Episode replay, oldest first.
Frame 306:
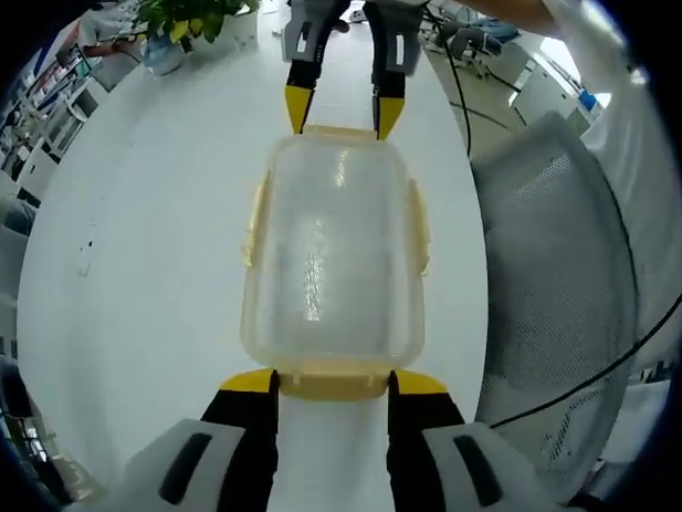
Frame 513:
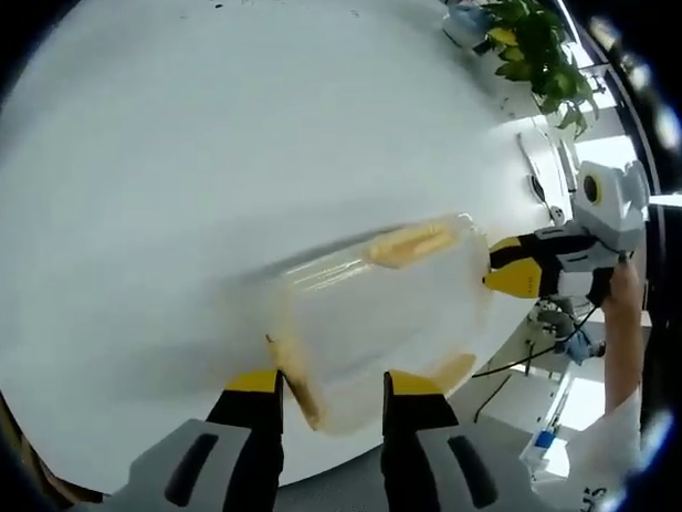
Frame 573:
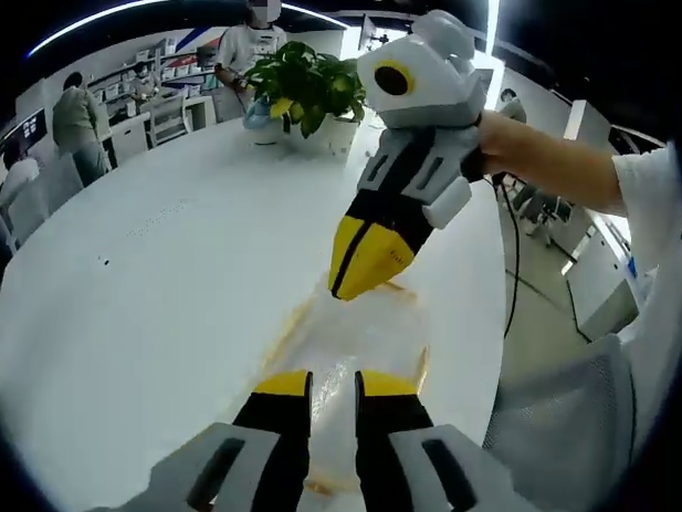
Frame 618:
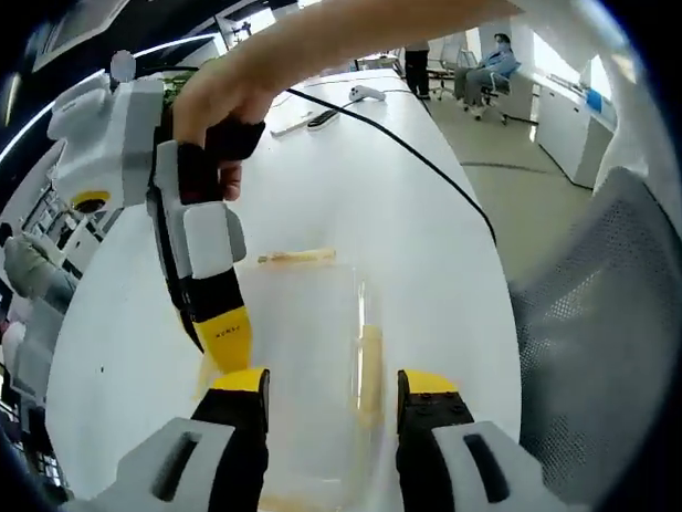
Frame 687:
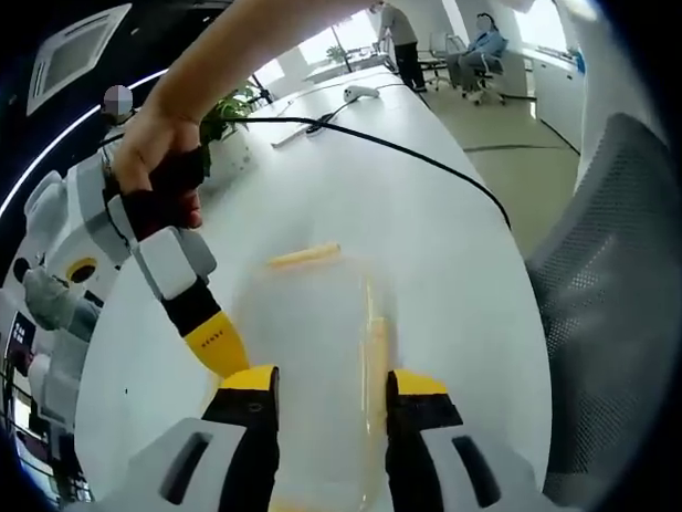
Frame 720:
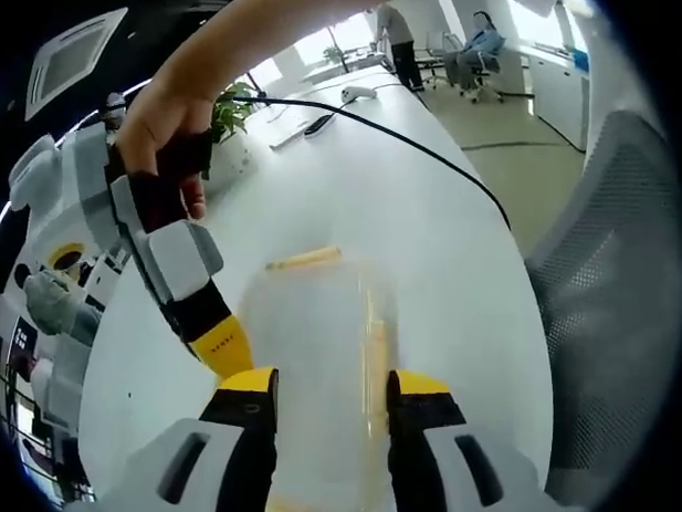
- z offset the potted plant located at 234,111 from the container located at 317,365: 0.319 metres
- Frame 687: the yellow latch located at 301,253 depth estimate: 0.282 metres
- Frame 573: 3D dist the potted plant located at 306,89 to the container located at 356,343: 0.529 metres
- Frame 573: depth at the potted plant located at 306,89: 0.438 metres
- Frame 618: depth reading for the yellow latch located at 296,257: 0.264 metres
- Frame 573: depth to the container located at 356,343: 0.238 metres
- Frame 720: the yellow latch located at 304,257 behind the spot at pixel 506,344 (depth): 0.138 metres
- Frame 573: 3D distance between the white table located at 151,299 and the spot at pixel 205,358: 0.120 metres
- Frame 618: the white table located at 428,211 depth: 0.270 metres
